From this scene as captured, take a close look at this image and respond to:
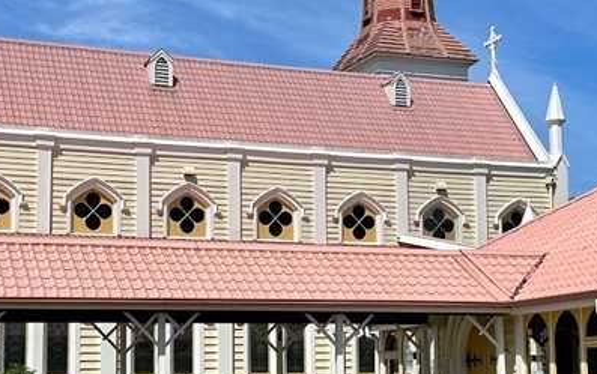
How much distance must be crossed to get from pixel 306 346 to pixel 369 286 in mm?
13864

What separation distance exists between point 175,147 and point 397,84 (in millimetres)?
8384

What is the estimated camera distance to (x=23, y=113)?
34.6 meters

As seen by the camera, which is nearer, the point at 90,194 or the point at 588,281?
the point at 588,281

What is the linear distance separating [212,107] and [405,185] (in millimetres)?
5884

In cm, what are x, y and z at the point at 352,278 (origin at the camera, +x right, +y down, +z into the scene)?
(90, 153, 2241)

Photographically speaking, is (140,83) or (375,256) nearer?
(375,256)

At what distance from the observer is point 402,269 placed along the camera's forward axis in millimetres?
23103

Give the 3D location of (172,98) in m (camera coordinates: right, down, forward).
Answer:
(-3.52, -2.47, 37.26)

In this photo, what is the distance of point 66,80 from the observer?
1425 inches

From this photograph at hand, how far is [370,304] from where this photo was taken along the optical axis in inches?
854

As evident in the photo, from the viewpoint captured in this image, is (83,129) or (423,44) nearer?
(83,129)

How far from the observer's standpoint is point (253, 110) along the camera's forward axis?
125ft

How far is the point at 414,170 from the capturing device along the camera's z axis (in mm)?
38488

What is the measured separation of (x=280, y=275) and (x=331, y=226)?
15079 millimetres

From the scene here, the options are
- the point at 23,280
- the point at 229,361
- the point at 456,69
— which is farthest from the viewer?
the point at 456,69

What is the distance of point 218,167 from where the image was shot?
36.2 m

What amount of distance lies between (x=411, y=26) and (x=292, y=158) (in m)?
14.7

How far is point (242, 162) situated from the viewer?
3638 cm

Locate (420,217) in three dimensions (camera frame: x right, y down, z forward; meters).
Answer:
(3.45, 0.85, 38.18)

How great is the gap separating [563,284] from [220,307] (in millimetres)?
5448

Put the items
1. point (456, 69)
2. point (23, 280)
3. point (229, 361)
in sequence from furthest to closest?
point (456, 69), point (229, 361), point (23, 280)

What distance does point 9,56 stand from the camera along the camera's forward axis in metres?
36.1
